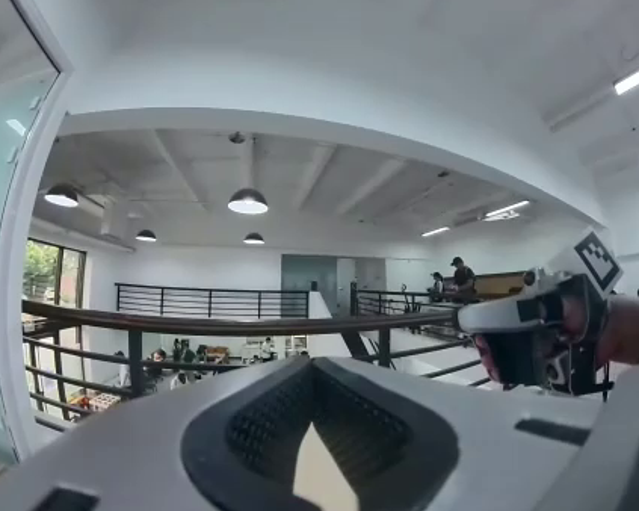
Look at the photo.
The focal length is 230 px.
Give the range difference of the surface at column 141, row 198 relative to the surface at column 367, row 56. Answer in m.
2.91 metres

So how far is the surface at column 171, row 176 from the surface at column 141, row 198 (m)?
1.15 metres

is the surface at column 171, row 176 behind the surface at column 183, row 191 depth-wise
no

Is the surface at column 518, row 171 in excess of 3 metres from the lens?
no

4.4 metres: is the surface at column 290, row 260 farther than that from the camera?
yes

